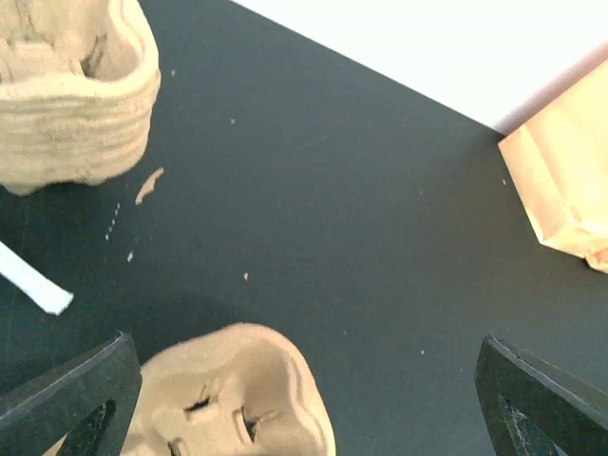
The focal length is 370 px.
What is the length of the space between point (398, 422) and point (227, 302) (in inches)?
6.40

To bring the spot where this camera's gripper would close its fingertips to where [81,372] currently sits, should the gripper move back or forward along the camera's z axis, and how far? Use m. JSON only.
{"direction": "back", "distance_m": 0.023}

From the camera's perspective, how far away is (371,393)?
291 millimetres

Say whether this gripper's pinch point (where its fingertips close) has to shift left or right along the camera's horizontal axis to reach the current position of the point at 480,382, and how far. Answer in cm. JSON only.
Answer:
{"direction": "right", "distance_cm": 4.3}

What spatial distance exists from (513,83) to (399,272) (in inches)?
17.46

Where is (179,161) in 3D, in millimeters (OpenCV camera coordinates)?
(-106, -58, 313)

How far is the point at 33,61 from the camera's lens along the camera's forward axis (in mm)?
208

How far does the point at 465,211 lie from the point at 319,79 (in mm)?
261

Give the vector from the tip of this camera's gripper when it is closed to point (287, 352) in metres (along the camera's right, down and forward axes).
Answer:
(-0.011, 0.038, 0.122)

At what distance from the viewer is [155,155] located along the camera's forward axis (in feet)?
1.002

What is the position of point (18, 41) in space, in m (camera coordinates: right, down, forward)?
(-0.161, -0.106, 0.207)

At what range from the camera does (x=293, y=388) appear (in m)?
0.211

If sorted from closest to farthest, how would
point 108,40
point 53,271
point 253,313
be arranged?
point 108,40
point 53,271
point 253,313

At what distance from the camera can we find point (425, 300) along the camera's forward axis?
372mm

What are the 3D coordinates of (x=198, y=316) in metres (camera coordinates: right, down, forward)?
(-0.074, 0.059, 0.256)

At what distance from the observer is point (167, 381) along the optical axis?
0.189 metres

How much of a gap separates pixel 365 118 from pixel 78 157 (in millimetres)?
371

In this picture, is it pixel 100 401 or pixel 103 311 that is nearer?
pixel 100 401

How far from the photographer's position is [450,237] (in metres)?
0.450

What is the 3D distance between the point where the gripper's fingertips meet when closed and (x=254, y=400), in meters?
0.150

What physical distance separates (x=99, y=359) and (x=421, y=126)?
1.826 feet

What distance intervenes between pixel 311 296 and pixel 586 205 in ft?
1.462

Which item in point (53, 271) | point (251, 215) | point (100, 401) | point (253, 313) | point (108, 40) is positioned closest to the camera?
point (100, 401)

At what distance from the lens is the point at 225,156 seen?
341 millimetres

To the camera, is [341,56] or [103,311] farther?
[341,56]

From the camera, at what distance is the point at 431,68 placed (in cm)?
58.2

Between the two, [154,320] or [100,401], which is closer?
[100,401]
